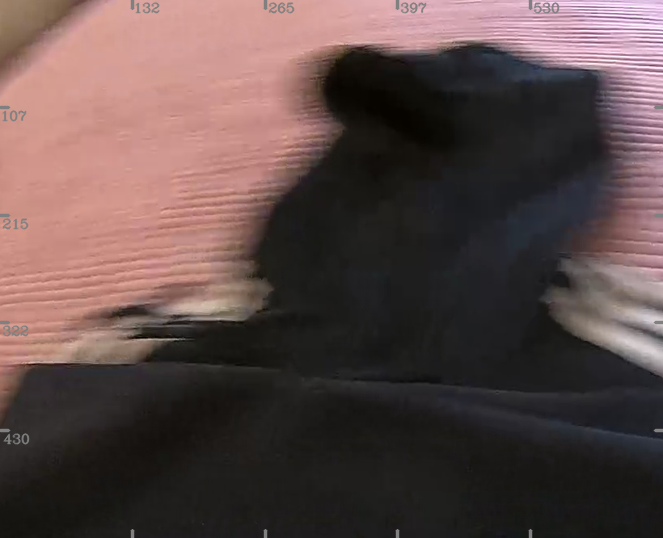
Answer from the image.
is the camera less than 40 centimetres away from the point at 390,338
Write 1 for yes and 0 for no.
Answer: 1
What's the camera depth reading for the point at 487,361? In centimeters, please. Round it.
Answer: About 28 centimetres.
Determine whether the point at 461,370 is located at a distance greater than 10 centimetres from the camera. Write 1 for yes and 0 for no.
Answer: 1
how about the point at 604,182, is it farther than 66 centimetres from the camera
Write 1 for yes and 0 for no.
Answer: 0
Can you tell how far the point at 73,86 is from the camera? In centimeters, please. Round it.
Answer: About 87 centimetres.
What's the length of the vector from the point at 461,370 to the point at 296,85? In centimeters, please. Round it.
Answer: About 41 centimetres.
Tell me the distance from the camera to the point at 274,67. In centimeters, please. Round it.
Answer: About 65 centimetres.
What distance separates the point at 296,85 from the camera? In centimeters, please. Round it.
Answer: About 59 centimetres.
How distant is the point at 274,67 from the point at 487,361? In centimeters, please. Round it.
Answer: About 48 centimetres.
